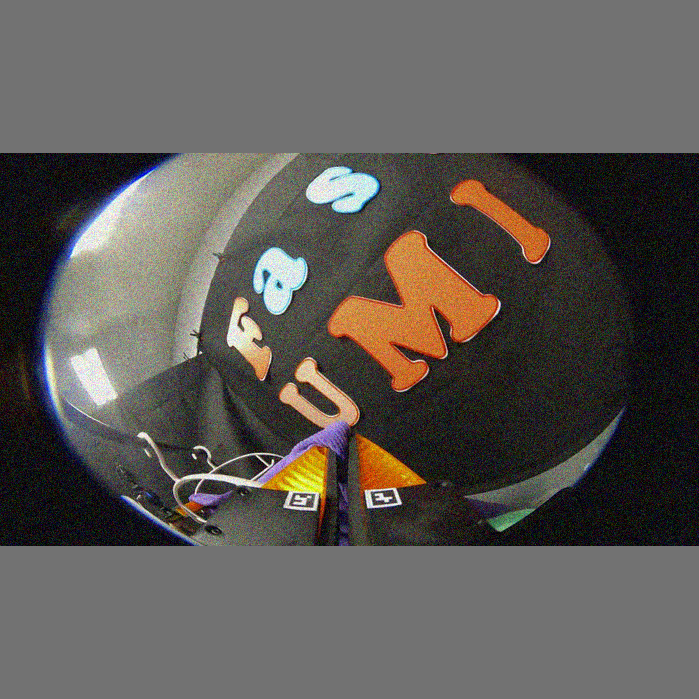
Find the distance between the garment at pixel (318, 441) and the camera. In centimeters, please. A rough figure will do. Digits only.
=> 12
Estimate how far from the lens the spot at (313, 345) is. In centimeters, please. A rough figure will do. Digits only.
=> 63
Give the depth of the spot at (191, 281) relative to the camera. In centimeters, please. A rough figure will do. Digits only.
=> 102
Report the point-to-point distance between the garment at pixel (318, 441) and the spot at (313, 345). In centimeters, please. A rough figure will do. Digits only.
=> 52
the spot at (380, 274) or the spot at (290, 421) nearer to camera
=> spot at (380, 274)
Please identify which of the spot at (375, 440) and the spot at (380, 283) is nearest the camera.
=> spot at (380, 283)
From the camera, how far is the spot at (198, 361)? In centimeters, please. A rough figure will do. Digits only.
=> 104
